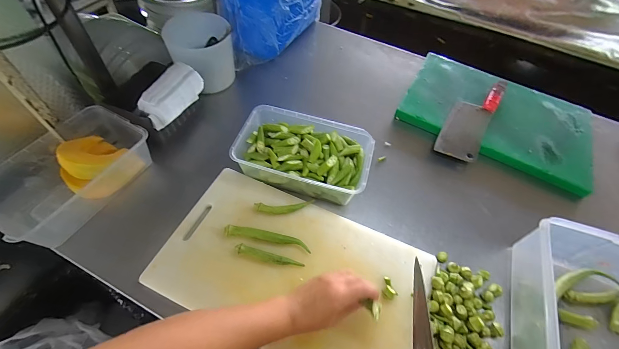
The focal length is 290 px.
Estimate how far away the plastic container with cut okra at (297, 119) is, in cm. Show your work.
Endpoints: (236, 135), (369, 173)
Actual size ≈ 27.5 cm
Apparent size = √((369 − 236)² + (173 − 135)²) = 138 px
Distance from the camera = focal length × actual size ÷ apparent size = 290 × 27.5 ÷ 138 = 57.8 cm
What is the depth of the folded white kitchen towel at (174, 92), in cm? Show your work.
Endpoints: (148, 117), (199, 73)
Actual size ≈ 13.7 cm
Apparent size = √((199 − 148)² + (117 − 73)²) = 67 px
Distance from the camera = focal length × actual size ÷ apparent size = 290 × 13.7 ÷ 67 = 59.3 cm
